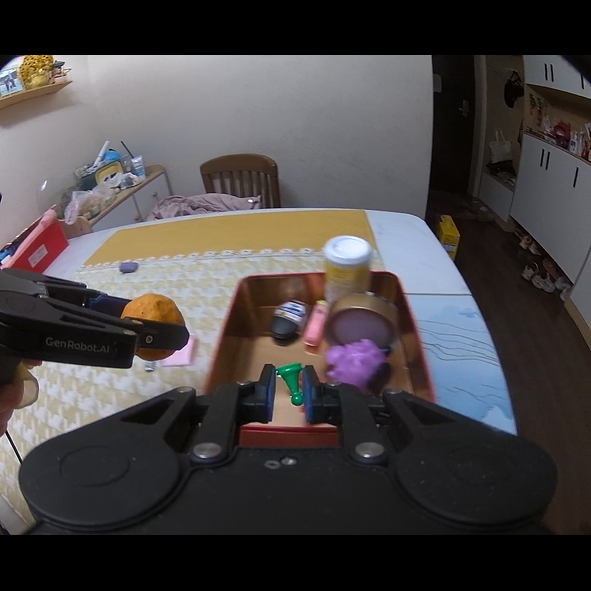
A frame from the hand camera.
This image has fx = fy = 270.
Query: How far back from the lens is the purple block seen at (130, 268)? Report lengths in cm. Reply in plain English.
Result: The depth of the purple block seen at (130, 268) is 48.2cm.
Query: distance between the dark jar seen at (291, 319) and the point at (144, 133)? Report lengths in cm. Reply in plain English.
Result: The real-world distance between the dark jar seen at (291, 319) and the point at (144, 133) is approximately 134.5cm.
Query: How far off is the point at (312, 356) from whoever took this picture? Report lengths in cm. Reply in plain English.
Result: From where the picture was taken, the point at (312, 356) is about 30.2cm away.
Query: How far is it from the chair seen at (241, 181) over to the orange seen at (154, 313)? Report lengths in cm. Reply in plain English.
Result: The real-world distance between the chair seen at (241, 181) and the orange seen at (154, 313) is approximately 116.4cm.
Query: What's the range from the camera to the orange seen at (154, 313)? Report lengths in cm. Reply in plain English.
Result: The camera depth at the orange seen at (154, 313) is 17.6cm.
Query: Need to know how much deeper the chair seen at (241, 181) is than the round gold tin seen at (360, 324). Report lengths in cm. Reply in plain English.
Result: In this image, the chair seen at (241, 181) is behind the round gold tin seen at (360, 324) by roughly 92.5cm.
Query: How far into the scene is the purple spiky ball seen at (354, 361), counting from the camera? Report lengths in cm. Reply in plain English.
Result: Looking through the camera, the purple spiky ball seen at (354, 361) is about 23.0cm away.
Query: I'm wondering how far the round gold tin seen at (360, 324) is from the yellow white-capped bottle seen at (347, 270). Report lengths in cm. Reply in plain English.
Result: Measured point to point, the yellow white-capped bottle seen at (347, 270) and the round gold tin seen at (360, 324) are 5.2cm apart.
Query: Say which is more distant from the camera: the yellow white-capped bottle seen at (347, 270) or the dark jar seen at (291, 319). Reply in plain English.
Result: Seen from the camera, of the yellow white-capped bottle seen at (347, 270) and the dark jar seen at (291, 319) the further one is the dark jar.
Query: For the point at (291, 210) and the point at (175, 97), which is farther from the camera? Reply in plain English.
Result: Between the point at (291, 210) and the point at (175, 97), the object deeper in the scene is the point at (175, 97).
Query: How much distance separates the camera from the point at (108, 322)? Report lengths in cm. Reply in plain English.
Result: The estimated depth of the point at (108, 322) from the camera is 12.5cm.
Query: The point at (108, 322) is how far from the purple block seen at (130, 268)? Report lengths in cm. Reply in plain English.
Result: Straight-line distance, the purple block seen at (130, 268) to the point at (108, 322): 42.9cm.
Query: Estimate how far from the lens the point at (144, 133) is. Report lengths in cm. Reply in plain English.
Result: Judging by eye, the point at (144, 133) is 102.9cm from the camera.
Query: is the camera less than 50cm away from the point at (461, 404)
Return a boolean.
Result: True
